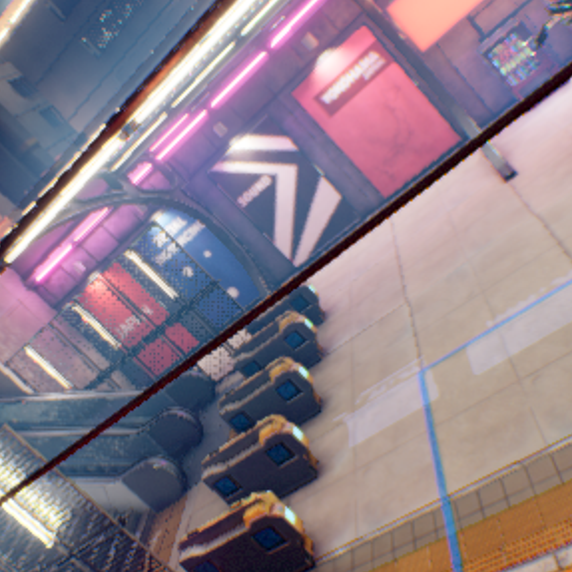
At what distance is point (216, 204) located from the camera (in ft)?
68.4

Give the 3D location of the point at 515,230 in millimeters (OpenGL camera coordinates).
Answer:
(4434, 1101, -13773)

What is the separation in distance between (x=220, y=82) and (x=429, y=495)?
13.7m

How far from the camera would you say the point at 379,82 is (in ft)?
61.9

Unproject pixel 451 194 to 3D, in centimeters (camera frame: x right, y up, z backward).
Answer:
(412, 237, -1762)

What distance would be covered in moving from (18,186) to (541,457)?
2850 cm

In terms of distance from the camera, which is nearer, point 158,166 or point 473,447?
point 473,447

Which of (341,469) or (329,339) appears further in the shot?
(329,339)

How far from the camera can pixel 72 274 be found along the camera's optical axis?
878 inches

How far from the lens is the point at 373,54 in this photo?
18.6 metres

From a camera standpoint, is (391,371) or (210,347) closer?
(210,347)

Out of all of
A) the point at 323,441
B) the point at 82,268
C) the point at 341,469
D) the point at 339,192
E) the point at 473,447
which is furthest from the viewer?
the point at 82,268

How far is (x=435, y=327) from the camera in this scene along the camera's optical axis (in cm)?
1296

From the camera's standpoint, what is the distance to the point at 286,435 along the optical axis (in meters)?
11.4

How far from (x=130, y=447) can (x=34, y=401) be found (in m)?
4.25

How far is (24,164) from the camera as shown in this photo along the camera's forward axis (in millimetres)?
30505

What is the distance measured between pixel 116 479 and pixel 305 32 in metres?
13.2

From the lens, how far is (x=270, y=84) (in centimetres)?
1914

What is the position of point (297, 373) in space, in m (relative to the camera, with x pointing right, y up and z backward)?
(0.15, -1.80, -13.18)

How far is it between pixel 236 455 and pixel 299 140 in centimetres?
1103

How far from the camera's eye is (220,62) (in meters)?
15.1

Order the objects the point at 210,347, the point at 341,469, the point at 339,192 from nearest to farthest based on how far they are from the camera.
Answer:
1. the point at 210,347
2. the point at 341,469
3. the point at 339,192

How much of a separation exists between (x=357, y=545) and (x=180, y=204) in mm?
11601
